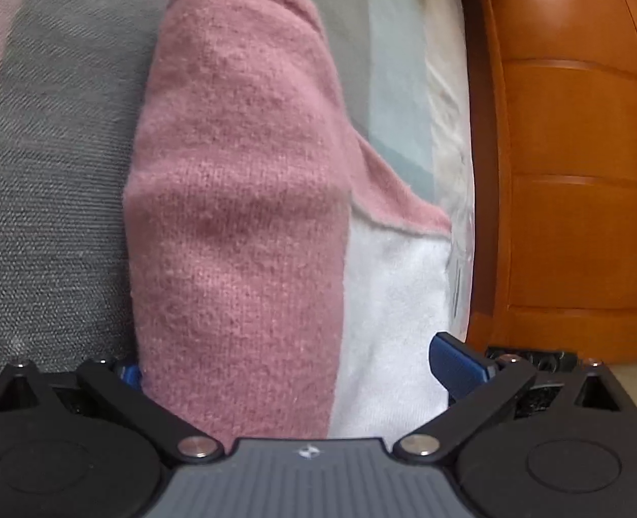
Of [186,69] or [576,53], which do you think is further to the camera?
[576,53]

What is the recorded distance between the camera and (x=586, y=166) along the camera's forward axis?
1.980 feet

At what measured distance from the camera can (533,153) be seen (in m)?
0.649

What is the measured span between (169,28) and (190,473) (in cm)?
12.6

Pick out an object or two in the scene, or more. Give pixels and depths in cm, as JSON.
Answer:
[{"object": "bed cover", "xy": [48, 157], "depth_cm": 10.0}, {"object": "orange wooden headboard", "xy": [581, 157], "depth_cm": 60.6}]

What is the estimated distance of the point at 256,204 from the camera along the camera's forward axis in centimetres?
10.6

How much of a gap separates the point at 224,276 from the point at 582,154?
2.558 ft

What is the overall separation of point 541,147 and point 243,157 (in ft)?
2.420

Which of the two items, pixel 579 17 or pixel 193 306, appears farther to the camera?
pixel 579 17

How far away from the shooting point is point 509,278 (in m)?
0.673

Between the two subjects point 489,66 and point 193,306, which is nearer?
point 193,306

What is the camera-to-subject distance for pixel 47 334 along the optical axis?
105mm

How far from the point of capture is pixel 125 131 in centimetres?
12.6

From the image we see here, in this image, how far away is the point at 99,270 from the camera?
123mm

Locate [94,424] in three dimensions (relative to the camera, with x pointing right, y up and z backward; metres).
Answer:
(-0.044, -0.033, -0.061)

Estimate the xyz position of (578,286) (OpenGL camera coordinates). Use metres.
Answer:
(0.508, -0.058, -0.614)

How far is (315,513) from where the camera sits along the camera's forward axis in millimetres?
47

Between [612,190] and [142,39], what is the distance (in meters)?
0.809
